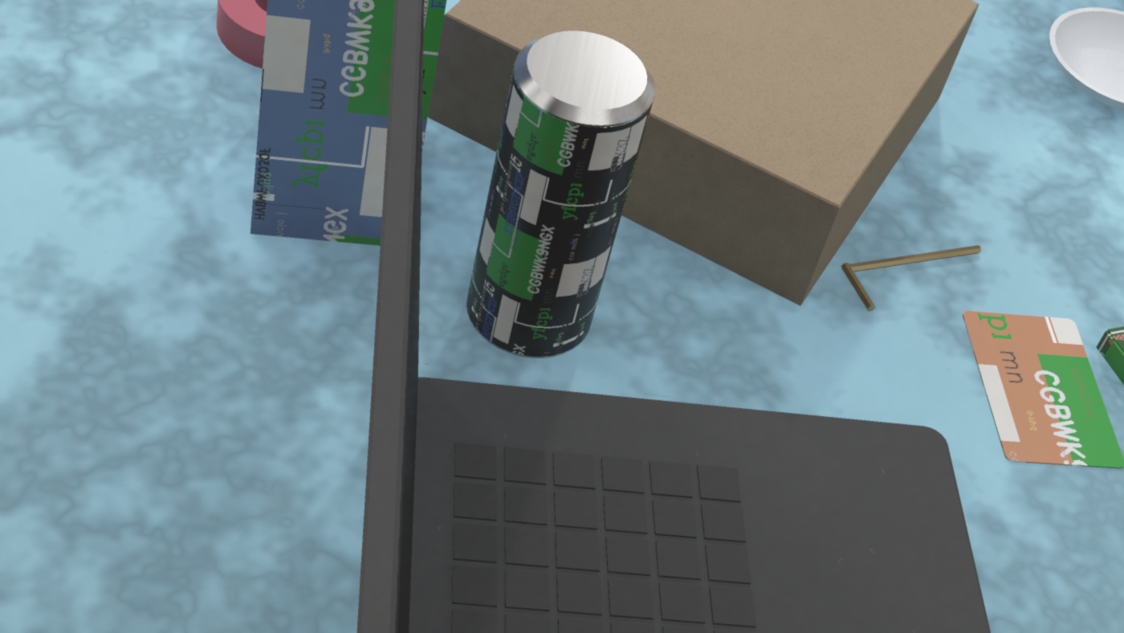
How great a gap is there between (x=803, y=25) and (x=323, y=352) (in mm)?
278

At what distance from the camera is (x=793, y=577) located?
668 mm

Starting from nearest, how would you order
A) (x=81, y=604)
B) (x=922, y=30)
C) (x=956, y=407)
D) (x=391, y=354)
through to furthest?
(x=391, y=354)
(x=81, y=604)
(x=956, y=407)
(x=922, y=30)

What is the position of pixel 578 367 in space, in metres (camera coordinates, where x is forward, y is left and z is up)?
(0.738, -0.007, -0.021)

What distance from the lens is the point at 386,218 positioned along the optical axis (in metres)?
0.47

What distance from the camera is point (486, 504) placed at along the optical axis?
664 mm

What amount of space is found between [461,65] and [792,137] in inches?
5.95

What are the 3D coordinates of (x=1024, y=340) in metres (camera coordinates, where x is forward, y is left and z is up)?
(0.796, -0.206, -0.011)

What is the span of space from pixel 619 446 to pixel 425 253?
0.13 meters

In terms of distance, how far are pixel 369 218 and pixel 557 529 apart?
0.557 ft

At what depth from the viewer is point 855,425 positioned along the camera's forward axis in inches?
28.61

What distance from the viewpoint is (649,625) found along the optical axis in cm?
64.0

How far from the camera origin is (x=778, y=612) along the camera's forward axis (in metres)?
0.66

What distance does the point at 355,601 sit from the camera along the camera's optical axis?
2.100ft

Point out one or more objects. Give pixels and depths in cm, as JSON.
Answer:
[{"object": "hex key", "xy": [896, 262], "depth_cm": 81.4}, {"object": "card", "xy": [1042, 390], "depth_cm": 77.6}]

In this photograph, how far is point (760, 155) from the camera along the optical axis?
757 mm

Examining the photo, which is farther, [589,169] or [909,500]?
[909,500]

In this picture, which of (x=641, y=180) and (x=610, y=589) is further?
(x=641, y=180)
